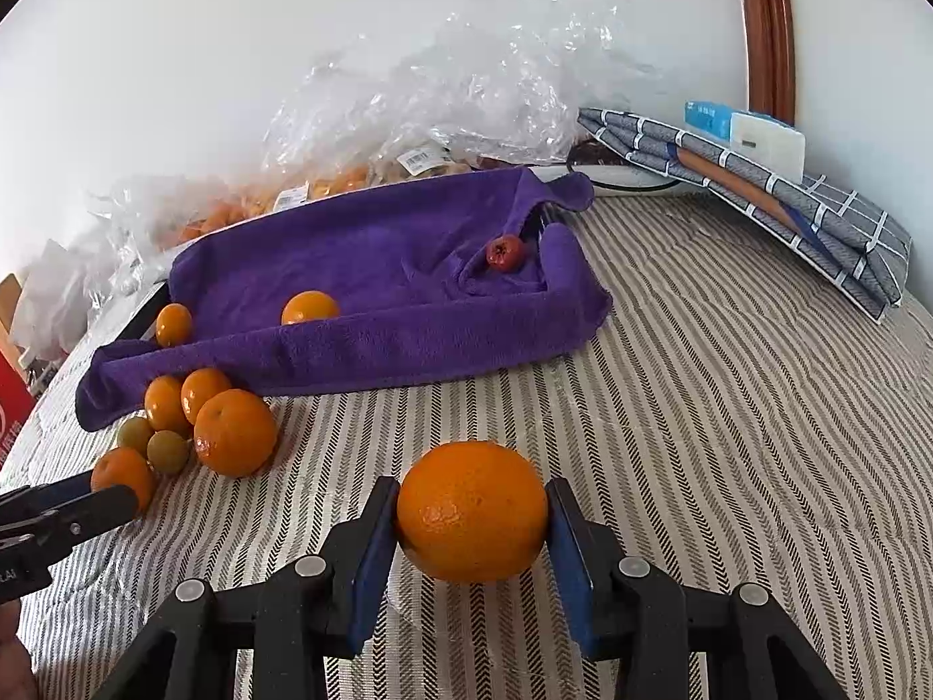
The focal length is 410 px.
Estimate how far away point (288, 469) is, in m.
0.170
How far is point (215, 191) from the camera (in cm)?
43.8
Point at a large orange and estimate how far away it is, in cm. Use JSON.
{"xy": [473, 508], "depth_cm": 9.6}
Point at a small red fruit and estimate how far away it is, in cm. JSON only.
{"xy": [506, 252], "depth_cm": 22.9}
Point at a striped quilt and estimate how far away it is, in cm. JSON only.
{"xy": [749, 430], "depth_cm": 14.8}
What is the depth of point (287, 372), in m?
0.194
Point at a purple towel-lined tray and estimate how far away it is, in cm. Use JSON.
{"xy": [398, 252], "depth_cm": 28.4}
